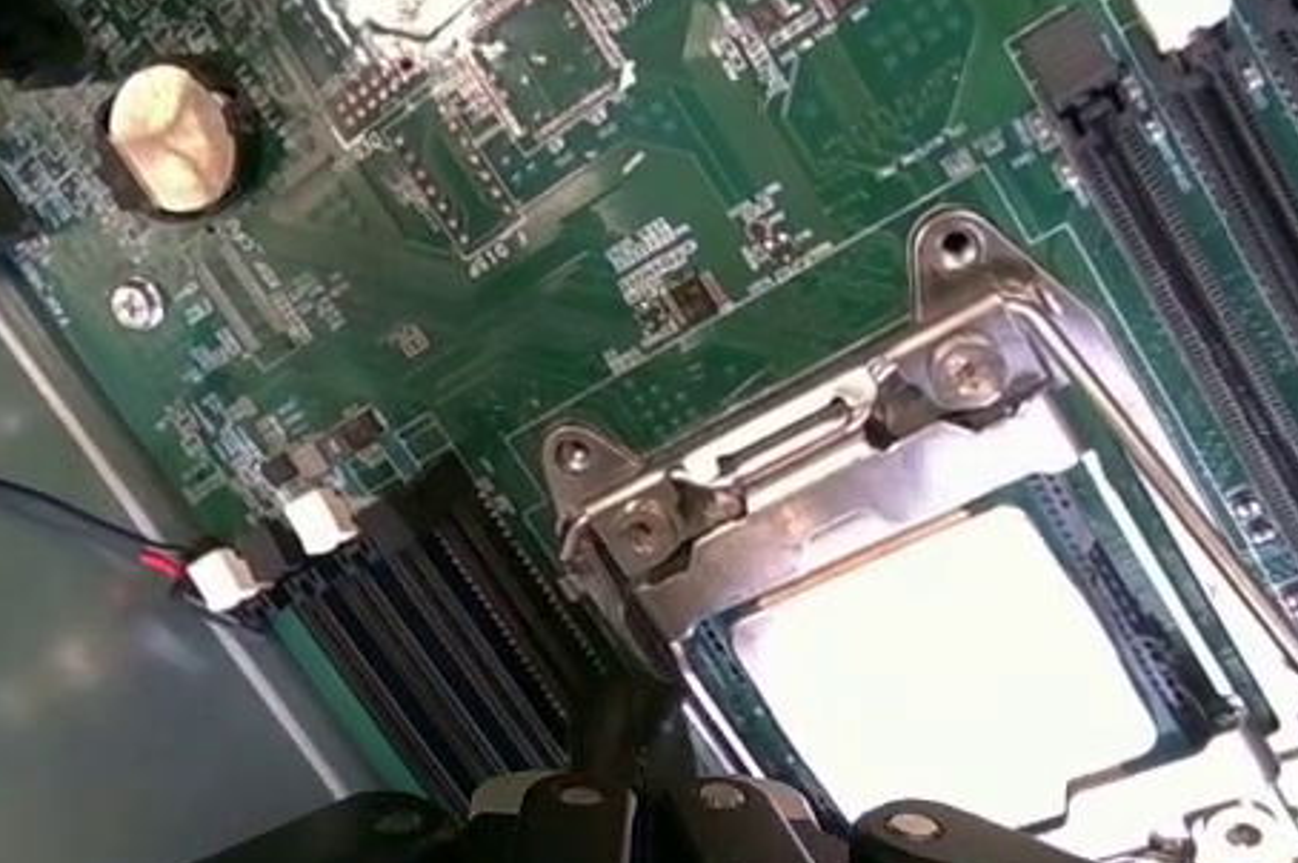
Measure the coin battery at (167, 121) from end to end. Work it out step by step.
True size ≈ 2.0 cm
Opposite edges: (135, 72), (219, 198)
Size in the image = √((219 − 135)² + (198 − 72)²) = 151 px
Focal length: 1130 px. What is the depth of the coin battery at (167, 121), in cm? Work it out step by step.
Distance = focal length × true size ÷ size in the image = 1130 × 2.0 ÷ 151 = 15.0 cm
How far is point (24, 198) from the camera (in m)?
0.17
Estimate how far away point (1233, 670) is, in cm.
13.8
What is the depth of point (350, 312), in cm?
16.1
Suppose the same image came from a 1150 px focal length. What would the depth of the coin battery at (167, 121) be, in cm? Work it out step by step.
Distance = focal length × true size ÷ size in the image = 1150 × 2.0 ÷ 151 = 15.2 cm
